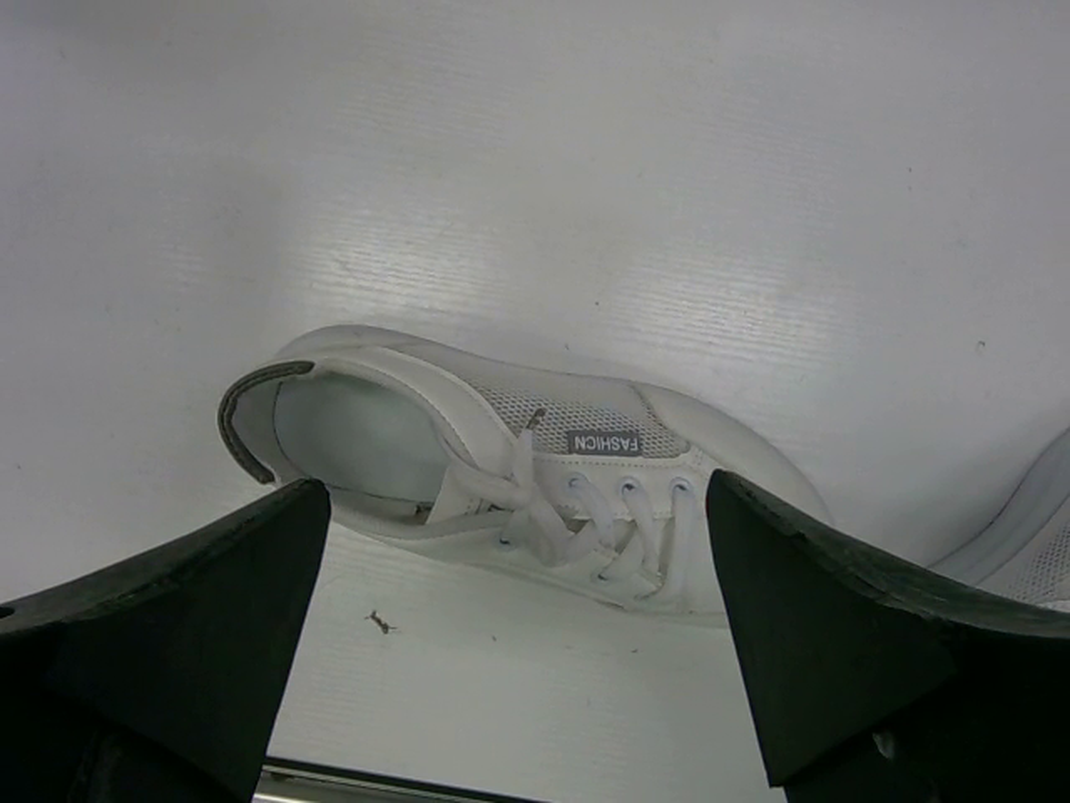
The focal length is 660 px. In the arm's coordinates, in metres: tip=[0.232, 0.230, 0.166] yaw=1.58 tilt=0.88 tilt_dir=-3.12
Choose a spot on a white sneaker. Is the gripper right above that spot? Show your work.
White sneaker: pixel (562, 480)
Spot straight below the gripper: (526, 467)
Offset right in the picture: about 0.012 m
Offset up in the picture: about -0.005 m
Picture right, in the arm's axes = (cos(yaw), sin(yaw)) = (cos(1.58), sin(1.58)) = (-0.009, 1.000)
Picture up, in the arm's axes = (-sin(yaw), cos(yaw)) = (-1.000, -0.009)
Move = offset right * picture right + offset up * picture up = 0.012 * (-0.009, 1.000) + (-0.005) * (-1.000, -0.009) = (0.005, 0.012) m
New position = tip + move = (0.232, 0.230) + (0.005, 0.012) = (0.237, 0.242) m
Distance to move = sqrt(0.005^2 + 0.012^2) = 0.013 m
Lined up (within 0.02 m)? 0.013 < 0.02, so yes
